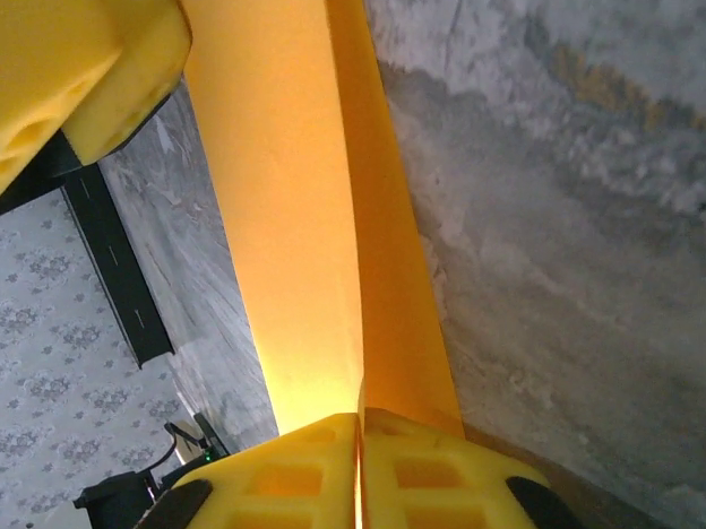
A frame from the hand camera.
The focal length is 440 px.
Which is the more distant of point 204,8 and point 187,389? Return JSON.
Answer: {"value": "point 187,389"}
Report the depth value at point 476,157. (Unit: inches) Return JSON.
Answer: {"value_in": 2.4}
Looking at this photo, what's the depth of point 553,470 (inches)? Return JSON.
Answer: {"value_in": 2.7}
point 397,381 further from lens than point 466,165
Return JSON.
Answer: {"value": true}
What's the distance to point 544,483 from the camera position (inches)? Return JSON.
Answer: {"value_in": 2.6}
